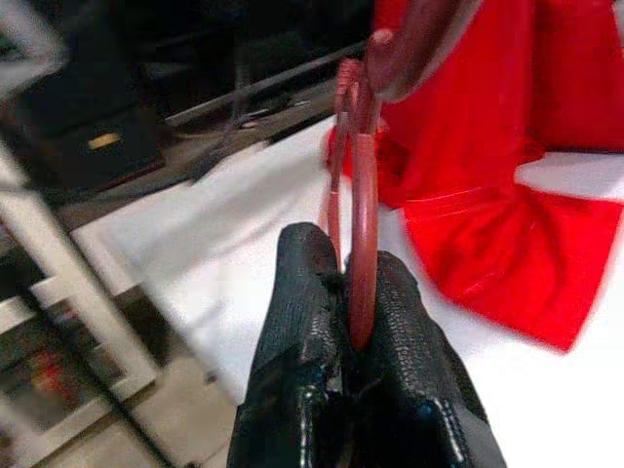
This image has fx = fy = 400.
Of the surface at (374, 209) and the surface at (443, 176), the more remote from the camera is the surface at (443, 176).
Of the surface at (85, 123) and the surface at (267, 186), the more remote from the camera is the surface at (85, 123).
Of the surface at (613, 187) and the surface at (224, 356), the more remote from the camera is the surface at (613, 187).
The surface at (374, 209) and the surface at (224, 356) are twenty-three centimetres apart.
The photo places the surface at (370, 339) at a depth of six centimetres.
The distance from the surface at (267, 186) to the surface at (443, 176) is nineteen centimetres.
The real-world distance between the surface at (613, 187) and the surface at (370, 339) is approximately thirty-five centimetres.
